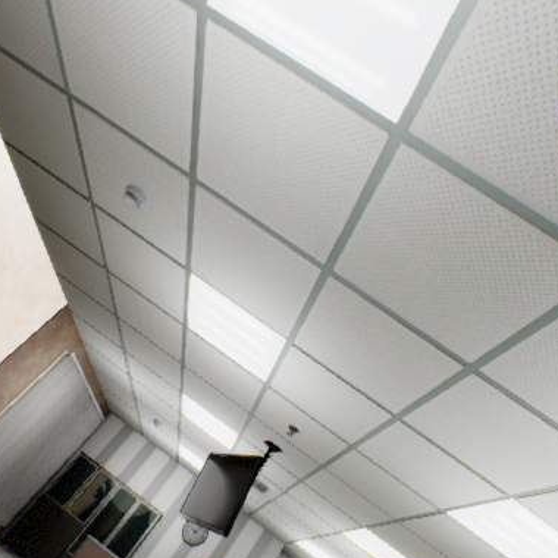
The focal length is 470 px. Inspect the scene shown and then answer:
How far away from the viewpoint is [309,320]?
3.29 m

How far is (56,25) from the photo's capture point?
110 inches

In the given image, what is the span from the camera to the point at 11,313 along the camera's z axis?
5515mm

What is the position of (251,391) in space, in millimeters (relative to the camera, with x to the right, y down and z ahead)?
(-283, 1194, 4781)

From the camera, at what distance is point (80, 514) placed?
8.91 metres

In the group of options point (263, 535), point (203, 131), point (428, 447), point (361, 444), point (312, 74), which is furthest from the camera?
point (263, 535)

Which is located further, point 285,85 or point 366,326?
point 366,326

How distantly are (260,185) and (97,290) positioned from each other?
133 inches

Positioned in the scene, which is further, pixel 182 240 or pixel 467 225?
pixel 182 240

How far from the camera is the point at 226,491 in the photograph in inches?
191

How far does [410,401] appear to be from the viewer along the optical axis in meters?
3.23

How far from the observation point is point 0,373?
5937 mm

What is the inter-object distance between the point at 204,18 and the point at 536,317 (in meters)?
2.00

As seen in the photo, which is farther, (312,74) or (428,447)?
(428,447)

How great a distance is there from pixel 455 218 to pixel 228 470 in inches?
164

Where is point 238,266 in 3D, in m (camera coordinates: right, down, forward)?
(-0.29, -0.06, 3.35)

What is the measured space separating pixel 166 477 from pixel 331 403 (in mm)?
7689

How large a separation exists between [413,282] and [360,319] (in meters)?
0.55

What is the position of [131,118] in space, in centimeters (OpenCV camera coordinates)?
(-88, -93, 295)

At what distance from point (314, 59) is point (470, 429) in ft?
7.93

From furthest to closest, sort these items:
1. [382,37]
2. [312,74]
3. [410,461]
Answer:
[410,461] → [312,74] → [382,37]

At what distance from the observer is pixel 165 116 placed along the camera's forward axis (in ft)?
9.07

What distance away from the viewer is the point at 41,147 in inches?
151
